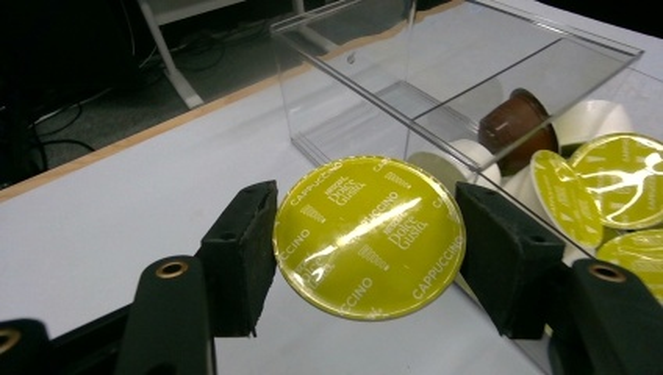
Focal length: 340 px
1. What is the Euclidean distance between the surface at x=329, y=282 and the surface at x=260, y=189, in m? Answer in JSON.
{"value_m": 0.032}
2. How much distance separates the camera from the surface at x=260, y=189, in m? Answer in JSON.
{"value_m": 0.095}
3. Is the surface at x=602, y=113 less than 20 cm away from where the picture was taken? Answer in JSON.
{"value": false}
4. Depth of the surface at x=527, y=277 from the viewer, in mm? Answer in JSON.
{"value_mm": 71}
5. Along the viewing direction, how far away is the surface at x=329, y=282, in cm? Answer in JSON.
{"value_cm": 8.7}
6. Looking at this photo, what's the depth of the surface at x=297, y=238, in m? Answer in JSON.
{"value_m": 0.094}
